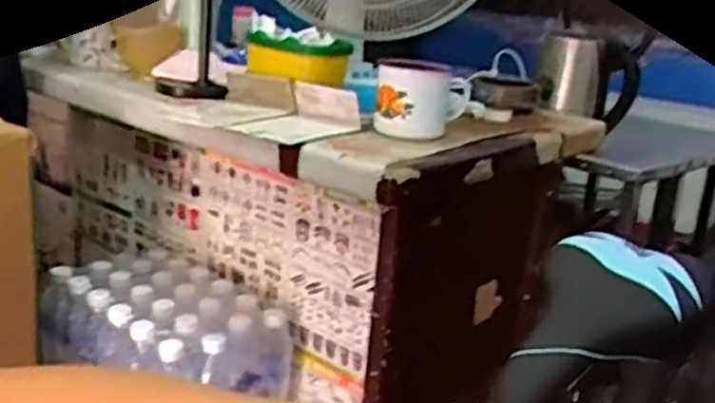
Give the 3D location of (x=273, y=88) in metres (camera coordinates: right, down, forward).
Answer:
(-0.118, -0.159, 1.062)

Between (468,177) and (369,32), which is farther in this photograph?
(369,32)

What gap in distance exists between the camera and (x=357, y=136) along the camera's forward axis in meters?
0.988

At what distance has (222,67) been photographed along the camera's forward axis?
1.191 metres

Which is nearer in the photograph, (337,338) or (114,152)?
(337,338)

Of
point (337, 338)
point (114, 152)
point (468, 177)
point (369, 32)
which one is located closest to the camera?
point (468, 177)

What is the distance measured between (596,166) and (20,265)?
35.41 inches

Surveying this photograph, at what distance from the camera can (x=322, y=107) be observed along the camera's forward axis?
3.499 feet

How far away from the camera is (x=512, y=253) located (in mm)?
1178

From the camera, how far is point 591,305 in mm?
759

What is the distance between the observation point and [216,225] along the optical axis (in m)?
1.256

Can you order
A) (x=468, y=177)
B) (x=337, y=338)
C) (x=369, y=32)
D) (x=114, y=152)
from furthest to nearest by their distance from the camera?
(x=114, y=152) → (x=369, y=32) → (x=337, y=338) → (x=468, y=177)

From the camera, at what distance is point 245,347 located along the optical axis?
1085 millimetres

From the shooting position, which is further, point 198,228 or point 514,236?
point 198,228

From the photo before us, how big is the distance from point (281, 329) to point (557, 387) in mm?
551

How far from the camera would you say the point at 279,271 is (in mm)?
1179

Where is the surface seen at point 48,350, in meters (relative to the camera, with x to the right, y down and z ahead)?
(-0.499, 0.241, 1.220)

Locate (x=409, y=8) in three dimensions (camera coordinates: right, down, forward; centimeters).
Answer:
(8.3, -30.9, 120.7)

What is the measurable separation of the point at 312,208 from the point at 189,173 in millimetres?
284

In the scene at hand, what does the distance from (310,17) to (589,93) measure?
0.482 m

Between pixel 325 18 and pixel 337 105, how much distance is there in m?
0.291

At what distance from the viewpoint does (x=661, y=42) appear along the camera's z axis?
6.428ft

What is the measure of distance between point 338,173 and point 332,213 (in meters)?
0.198
